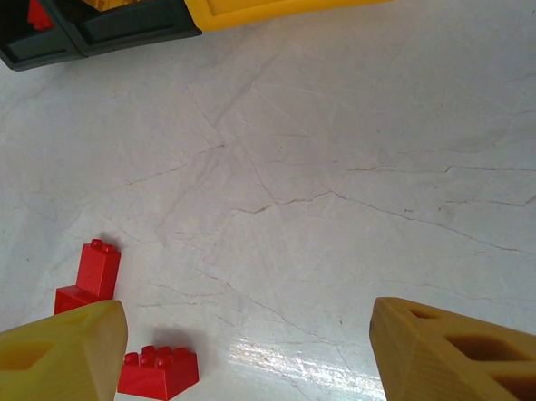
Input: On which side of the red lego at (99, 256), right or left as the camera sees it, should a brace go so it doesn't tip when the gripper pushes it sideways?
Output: Left.
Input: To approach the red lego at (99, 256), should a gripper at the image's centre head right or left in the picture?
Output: Left.
